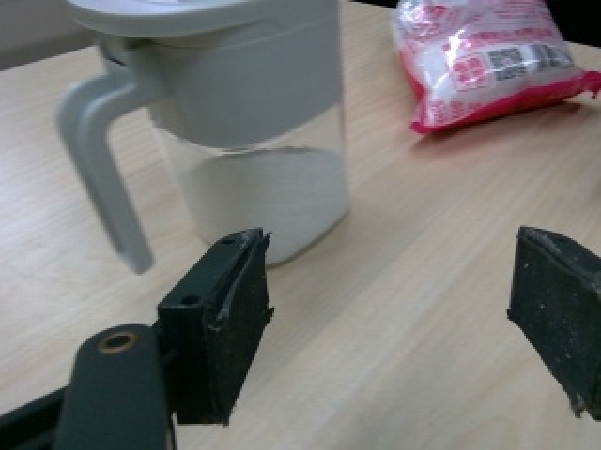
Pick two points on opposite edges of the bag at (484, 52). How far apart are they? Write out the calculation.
Actual span ≈ 10.7 cm
Opposite edges: (405, 69), (560, 37)
Span in the image = sqrt((560 - 405)^2 + (69 - 37)^2) = 158 px
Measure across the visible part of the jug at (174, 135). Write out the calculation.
Actual span ≈ 10.4 cm
Opposite edges: (61, 135), (342, 135)
Span in the image = 342 - 61 = 281 px
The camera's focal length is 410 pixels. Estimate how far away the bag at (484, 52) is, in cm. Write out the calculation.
Distance = focal length * actual span / span in the image = 410 * 10.7 / 158 = 27.8 cm
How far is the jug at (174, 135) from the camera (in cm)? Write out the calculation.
Distance = focal length * actual span / span in the image = 410 * 10.4 / 281 = 15.2 cm
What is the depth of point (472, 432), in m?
0.136
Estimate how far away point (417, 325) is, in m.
0.168
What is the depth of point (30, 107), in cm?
33.4
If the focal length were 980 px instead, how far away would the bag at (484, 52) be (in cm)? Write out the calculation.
Distance = focal length * actual span / span in the image = 980 * 10.7 / 158 = 66.4 cm
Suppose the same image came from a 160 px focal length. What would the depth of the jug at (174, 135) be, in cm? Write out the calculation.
Distance = focal length * actual span / span in the image = 160 * 10.4 / 281 = 5.9 cm
